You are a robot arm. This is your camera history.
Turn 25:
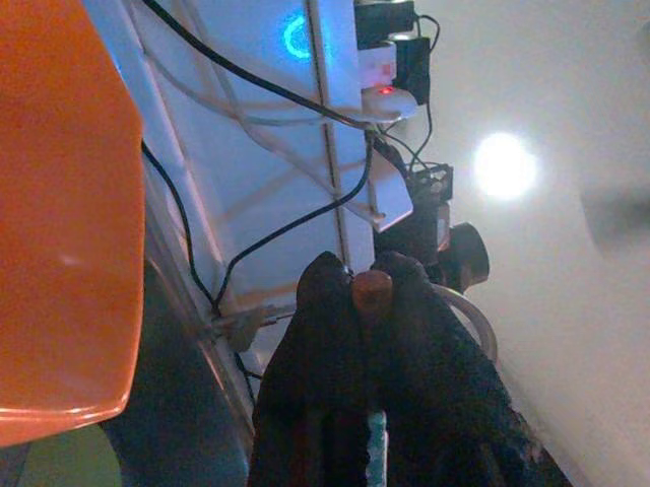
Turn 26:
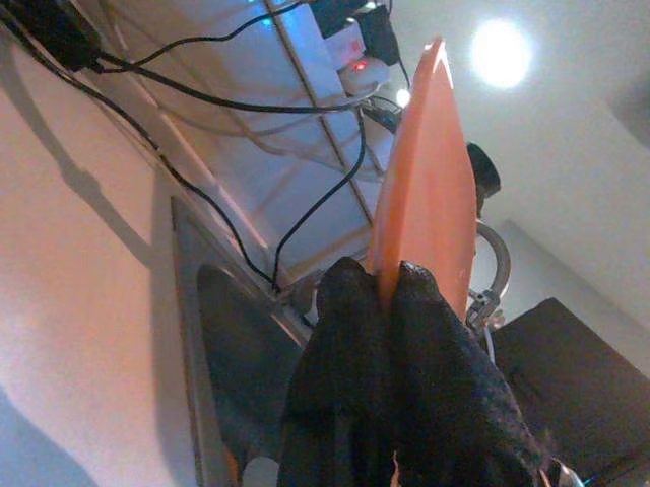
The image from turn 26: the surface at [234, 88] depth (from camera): 46.4 centimetres.
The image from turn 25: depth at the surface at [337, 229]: 52.6 centimetres.
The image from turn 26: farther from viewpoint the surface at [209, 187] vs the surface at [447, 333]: The surface at [209, 187].
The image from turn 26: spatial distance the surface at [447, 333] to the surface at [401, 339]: 0.8 centimetres.
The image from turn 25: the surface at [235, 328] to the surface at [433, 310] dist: 46.1 centimetres.
